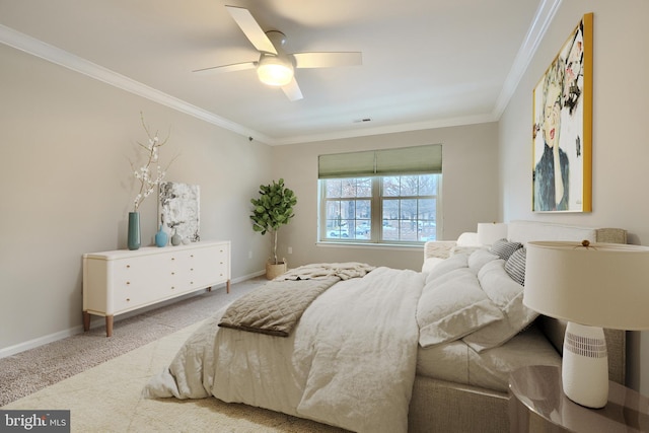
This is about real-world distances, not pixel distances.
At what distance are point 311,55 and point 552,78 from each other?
5.62ft

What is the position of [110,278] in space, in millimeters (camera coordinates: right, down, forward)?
(-1971, 568, 2627)

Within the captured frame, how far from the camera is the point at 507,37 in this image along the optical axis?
7.77 ft

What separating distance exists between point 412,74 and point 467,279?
2.29m

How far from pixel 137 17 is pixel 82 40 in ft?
2.26

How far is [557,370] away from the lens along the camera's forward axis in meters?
1.06

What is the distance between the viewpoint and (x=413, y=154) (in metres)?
4.73

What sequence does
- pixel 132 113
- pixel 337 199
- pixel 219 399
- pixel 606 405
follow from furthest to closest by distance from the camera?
pixel 337 199 > pixel 132 113 > pixel 219 399 > pixel 606 405

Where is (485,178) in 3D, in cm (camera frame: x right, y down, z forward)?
(242, -57, 430)

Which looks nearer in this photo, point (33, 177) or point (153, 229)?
point (33, 177)

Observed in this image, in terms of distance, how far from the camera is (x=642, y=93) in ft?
3.65

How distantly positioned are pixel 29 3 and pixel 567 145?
3691 millimetres

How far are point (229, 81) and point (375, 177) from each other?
286cm

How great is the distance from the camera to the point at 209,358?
5.62 ft

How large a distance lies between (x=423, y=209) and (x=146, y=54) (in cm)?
417

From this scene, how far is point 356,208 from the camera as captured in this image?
527 cm

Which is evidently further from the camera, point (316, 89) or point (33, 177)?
point (316, 89)

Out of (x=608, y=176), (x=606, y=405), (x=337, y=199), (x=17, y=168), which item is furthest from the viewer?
(x=337, y=199)

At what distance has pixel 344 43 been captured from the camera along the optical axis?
2471mm

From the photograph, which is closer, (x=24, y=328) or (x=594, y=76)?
(x=594, y=76)

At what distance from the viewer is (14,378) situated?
6.48ft

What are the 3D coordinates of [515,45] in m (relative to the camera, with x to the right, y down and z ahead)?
(1.66, -1.49, 2.48)

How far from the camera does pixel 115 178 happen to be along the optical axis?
10.1 ft
